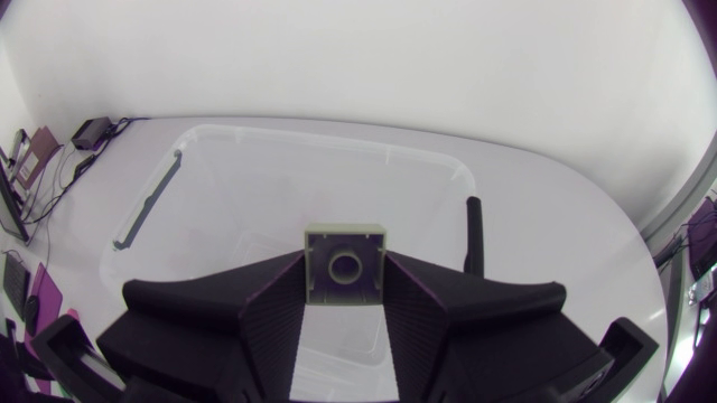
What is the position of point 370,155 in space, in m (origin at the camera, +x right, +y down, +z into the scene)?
(0.018, -0.028, 0.208)

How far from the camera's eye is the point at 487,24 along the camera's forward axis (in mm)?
302

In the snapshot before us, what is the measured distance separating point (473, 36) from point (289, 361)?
460mm

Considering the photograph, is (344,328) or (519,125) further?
(519,125)

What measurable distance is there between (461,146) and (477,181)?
0.09 metres

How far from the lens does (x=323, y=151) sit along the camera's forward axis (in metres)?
0.22

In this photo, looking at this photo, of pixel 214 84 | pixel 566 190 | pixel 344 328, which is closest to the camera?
pixel 344 328

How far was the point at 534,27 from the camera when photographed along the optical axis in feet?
0.90

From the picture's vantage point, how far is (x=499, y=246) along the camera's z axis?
1.075 ft

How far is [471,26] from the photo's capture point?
315mm

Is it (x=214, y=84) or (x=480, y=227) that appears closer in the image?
(x=480, y=227)

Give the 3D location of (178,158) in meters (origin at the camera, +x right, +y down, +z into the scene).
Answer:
(-0.175, -0.031, 0.220)

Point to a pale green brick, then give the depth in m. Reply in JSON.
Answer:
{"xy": [345, 252], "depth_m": 0.095}

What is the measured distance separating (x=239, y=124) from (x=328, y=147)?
39.8 centimetres

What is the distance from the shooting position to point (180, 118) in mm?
564

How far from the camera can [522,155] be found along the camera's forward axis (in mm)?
451

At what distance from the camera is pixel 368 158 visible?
0.693 feet

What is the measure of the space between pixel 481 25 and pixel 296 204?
1.286 ft
